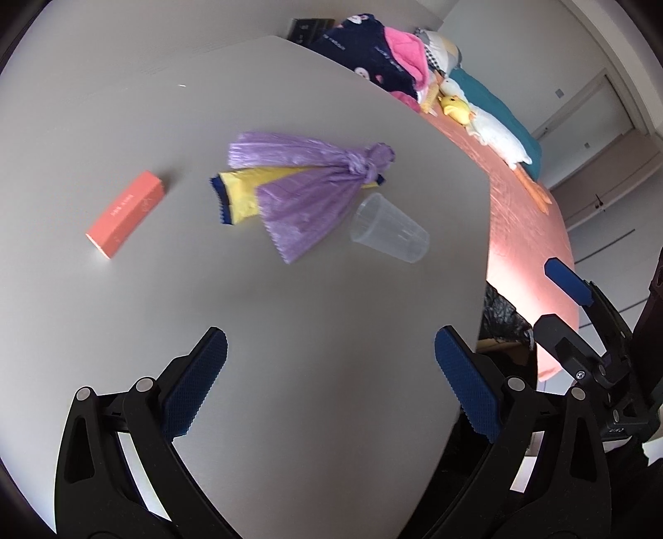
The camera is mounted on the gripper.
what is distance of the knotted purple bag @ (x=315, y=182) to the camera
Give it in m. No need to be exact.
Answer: About 0.18 m.
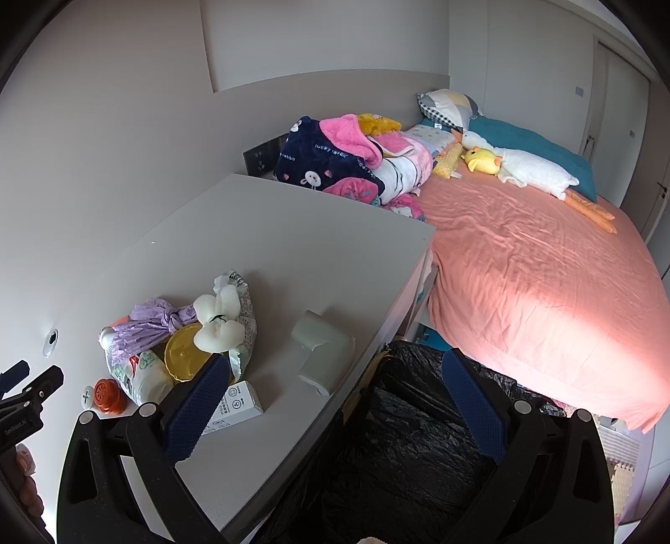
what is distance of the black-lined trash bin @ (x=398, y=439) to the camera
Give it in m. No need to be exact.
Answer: About 0.40 m.
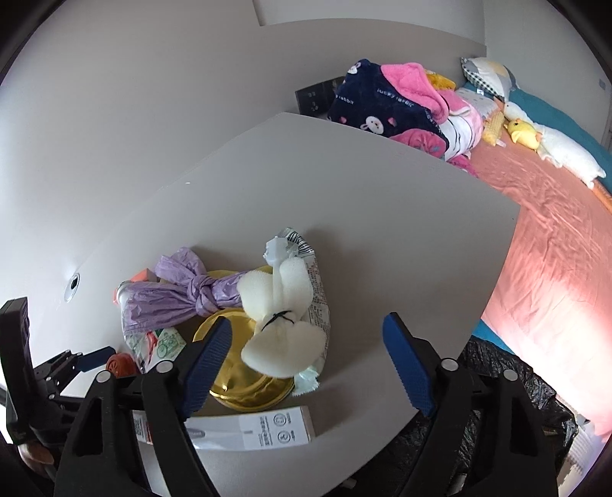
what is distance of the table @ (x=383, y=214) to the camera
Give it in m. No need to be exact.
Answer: About 0.24 m.
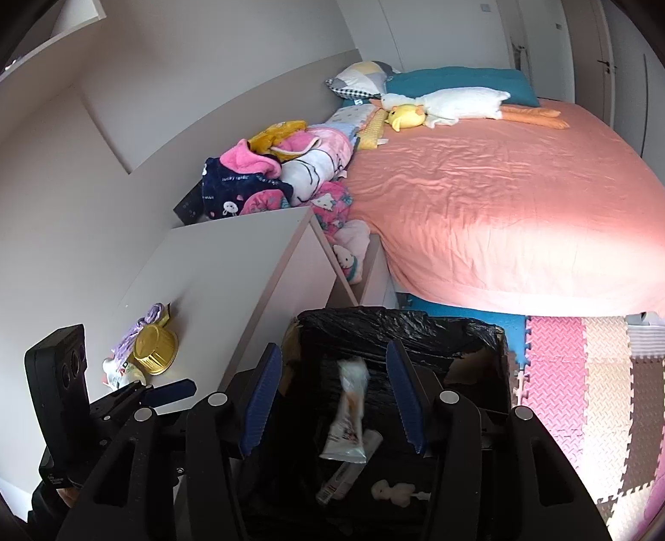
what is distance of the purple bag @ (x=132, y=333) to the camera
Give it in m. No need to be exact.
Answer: About 0.36 m.
